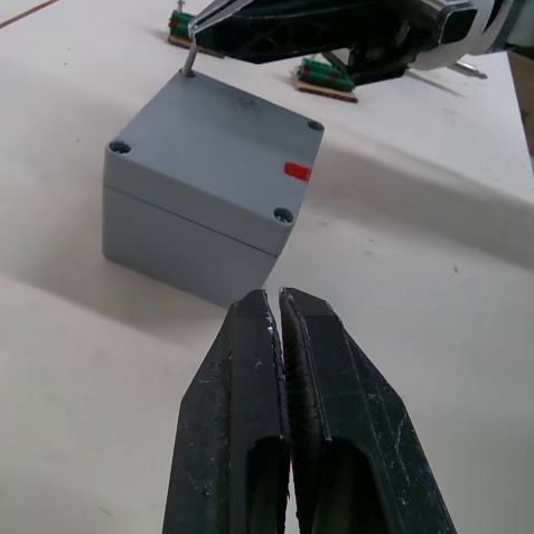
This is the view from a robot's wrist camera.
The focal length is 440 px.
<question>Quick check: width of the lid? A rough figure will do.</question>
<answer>3in</answer>
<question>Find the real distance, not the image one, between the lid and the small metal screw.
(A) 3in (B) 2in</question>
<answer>B</answer>
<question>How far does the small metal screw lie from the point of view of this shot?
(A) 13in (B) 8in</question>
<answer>B</answer>
